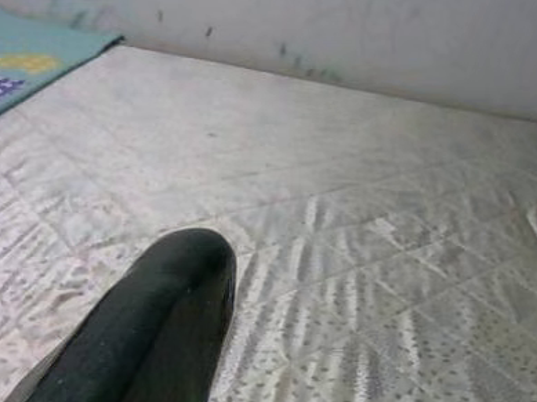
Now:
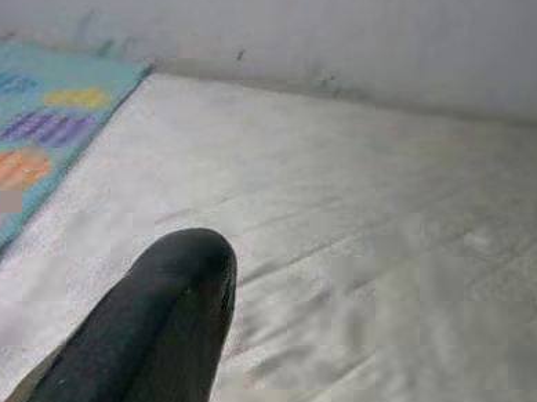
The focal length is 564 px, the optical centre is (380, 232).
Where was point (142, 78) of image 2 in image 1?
[105, 49]
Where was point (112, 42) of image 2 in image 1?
[84, 13]
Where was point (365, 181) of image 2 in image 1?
[289, 159]
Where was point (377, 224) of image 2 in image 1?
[278, 201]
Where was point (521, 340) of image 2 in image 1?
[377, 330]
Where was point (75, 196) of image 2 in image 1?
out of view
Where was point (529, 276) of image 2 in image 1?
[425, 266]
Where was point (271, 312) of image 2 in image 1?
[108, 277]
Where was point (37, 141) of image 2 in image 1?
out of view
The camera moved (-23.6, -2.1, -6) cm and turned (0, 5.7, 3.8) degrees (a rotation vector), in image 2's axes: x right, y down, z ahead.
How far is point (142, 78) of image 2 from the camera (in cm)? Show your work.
In image 1: (105, 49)
Lens distortion: small
Without the rotation = (105, 49) rotated by (0, -5.7, -3.8) degrees = (19, 60)
Shift in x = 19 - 142 = -123 px
Pixels from centre = 19 - 380 = -361 px
Depth = (focal length * move right - pixels from centre * move ahead) / shift = (564 * (-23.6) - (-361) * (-6)) / (-123) = (-13310.4 - 2166) / (-123) = -15476.4 / (-123) = 125.8 cm
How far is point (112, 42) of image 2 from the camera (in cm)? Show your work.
In image 1: (84, 13)
Lens distortion: small
Without the rotation = (84, 13) rotated by (0, -5.7, -3.8) degrees = (-7, 23)
Shift in x = -7 - 112 = -119 px
Pixels from centre = -7 - 380 = -387 px
Depth = (focal length * move right - pixels from centre * move ahead) / shift = (564 * (-23.6) - (-387) * (-6)) / (-119) = (-13310.4 - 2322) / (-119) = -15632.4 / (-119) = 131.4 cm
